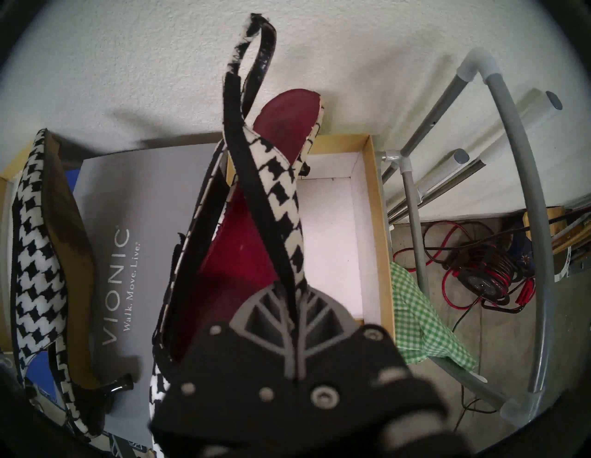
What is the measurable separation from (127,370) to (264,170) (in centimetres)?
19.8

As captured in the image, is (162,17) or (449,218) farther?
(449,218)

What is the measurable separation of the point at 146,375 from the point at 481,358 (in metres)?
1.578

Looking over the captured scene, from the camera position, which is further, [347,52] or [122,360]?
[347,52]

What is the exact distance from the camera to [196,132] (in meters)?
0.293

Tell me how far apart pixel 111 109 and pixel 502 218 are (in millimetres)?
1705

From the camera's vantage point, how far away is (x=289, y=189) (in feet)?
0.347

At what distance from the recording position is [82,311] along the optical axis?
15.4 cm

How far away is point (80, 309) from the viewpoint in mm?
152

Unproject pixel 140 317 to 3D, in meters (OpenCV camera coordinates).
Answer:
(-0.125, 0.077, 0.168)

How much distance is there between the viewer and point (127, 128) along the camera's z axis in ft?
0.872

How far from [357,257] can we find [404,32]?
239 mm

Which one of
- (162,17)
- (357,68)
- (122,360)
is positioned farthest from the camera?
(357,68)

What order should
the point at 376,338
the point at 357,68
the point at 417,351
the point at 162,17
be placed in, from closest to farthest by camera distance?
the point at 376,338, the point at 162,17, the point at 357,68, the point at 417,351

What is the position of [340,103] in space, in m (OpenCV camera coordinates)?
(0.057, -0.141, 0.253)

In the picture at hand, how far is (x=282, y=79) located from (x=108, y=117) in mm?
220

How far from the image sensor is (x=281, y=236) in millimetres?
99

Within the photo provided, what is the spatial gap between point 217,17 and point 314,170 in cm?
18.6

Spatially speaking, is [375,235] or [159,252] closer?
[159,252]

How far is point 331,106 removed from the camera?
257mm

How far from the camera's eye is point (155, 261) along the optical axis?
0.595ft

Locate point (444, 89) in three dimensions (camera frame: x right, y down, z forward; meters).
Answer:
(0.172, -0.152, 0.222)

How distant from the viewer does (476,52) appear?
125 millimetres
